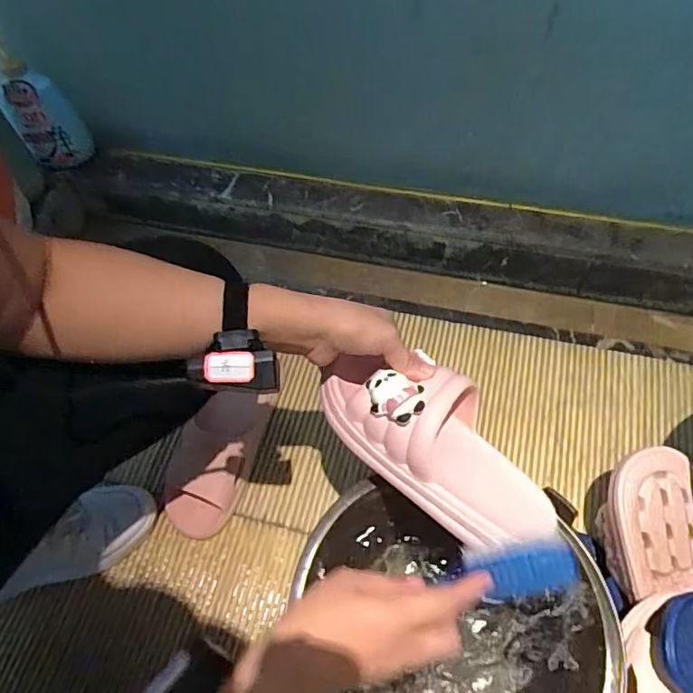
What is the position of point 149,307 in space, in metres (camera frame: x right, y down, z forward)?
(-0.152, -0.030, 0.422)

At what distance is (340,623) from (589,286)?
0.654 m

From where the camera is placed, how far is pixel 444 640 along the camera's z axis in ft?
1.221

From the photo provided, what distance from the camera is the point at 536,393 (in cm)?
75.9

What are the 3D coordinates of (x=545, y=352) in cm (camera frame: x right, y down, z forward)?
(28.4, 0.8, 78.2)

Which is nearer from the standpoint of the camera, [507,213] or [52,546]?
[52,546]

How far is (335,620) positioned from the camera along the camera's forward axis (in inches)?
13.82

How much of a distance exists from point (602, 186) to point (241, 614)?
75.1 centimetres

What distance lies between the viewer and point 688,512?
1.924 feet

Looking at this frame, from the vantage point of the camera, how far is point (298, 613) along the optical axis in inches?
13.93

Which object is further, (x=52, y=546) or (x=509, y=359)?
(x=509, y=359)

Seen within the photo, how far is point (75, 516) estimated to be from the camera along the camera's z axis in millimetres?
629

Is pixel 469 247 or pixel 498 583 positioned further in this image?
pixel 469 247

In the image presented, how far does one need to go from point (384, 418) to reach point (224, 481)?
1.013 feet

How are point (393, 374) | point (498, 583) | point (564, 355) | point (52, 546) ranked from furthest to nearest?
point (564, 355), point (52, 546), point (393, 374), point (498, 583)

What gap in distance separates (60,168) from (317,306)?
674mm

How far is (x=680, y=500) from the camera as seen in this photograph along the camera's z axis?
1.919 feet

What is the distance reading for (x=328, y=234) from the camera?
0.863m

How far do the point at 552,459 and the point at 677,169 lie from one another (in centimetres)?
42.4

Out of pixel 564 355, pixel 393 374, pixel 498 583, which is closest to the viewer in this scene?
pixel 498 583

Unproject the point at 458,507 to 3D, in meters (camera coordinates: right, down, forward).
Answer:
(0.094, 0.134, 0.458)

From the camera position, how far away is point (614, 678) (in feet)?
1.436

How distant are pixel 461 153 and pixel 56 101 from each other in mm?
617
